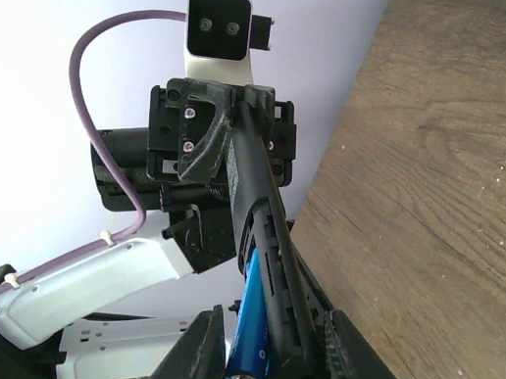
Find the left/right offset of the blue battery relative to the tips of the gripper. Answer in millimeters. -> left: 7 mm
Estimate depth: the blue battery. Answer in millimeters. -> 65 mm
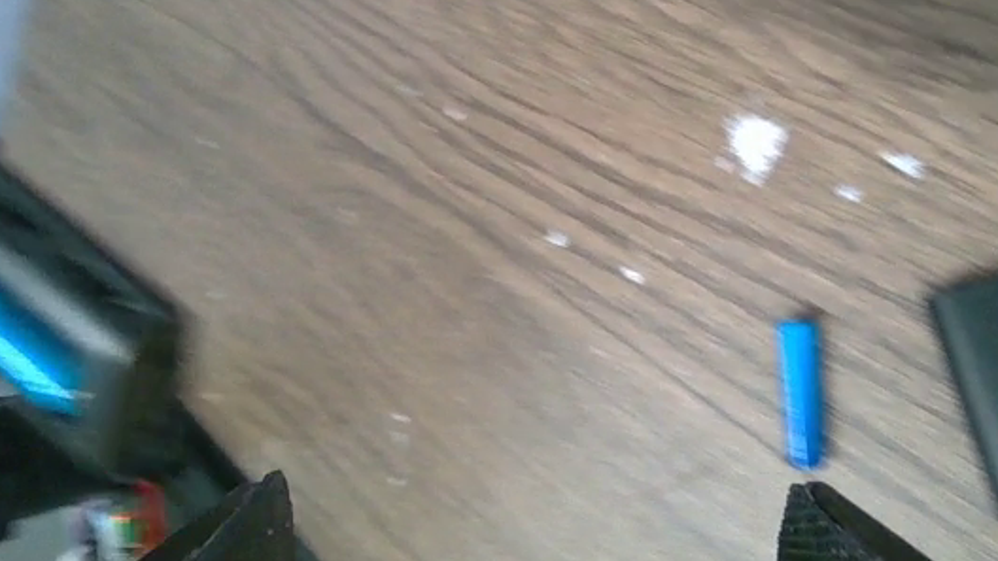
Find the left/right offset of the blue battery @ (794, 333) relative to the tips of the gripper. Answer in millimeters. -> right: 67 mm
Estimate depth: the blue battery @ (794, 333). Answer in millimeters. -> 215 mm
